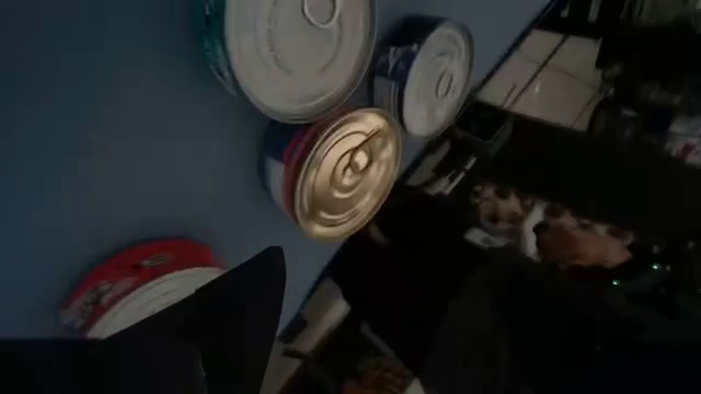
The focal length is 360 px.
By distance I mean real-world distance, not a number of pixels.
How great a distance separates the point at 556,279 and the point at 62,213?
188 millimetres

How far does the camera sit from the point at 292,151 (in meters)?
0.19

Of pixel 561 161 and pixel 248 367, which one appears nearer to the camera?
pixel 248 367

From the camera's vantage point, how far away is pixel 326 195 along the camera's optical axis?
206mm

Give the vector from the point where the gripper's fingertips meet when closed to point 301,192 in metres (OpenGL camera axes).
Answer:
(-0.037, 0.023, -0.080)

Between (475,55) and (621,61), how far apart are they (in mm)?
496

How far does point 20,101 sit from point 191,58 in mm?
65

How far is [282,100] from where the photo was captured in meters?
0.17

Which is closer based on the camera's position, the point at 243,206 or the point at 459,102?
the point at 243,206

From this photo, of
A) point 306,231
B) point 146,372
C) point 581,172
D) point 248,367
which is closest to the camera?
point 146,372

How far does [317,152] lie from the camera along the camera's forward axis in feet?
0.61

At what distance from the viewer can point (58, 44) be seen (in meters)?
0.13

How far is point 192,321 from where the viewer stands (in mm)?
62

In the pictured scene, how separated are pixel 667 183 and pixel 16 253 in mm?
2561

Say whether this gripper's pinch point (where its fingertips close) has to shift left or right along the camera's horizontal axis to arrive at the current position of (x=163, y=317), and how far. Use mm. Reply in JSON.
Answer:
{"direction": "left", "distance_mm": 44}

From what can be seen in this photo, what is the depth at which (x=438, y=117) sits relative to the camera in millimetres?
279

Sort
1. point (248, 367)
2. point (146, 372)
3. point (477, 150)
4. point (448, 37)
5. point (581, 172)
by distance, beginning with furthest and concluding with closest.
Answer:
1. point (581, 172)
2. point (477, 150)
3. point (448, 37)
4. point (248, 367)
5. point (146, 372)

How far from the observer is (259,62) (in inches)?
5.93

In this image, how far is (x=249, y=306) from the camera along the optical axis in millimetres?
77

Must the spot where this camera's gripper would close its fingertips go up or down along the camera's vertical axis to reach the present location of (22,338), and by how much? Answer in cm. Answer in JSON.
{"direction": "down", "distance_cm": 4.6}

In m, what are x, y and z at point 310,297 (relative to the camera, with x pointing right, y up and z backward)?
(-0.039, -0.089, -0.324)

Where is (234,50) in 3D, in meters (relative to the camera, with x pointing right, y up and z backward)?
(-0.047, 0.060, -0.141)

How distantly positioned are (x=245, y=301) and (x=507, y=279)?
0.06 metres

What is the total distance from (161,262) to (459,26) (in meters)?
0.24

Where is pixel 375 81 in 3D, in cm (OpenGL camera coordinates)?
(1.5, 8.0, -23.9)

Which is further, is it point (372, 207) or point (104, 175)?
point (372, 207)

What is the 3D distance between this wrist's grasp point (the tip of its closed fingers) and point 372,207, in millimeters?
133
